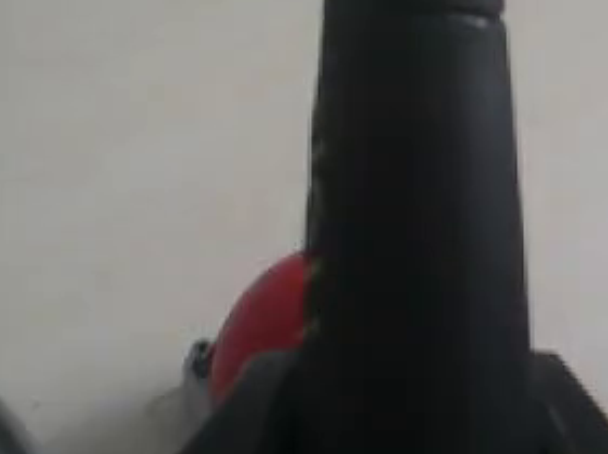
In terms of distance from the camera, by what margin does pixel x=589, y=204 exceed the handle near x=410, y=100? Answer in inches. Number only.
12.6
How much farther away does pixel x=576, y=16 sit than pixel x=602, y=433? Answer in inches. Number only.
15.5
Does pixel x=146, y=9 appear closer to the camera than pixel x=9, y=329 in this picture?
no
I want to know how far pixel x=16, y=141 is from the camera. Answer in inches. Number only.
16.2
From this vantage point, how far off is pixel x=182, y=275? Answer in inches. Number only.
15.1
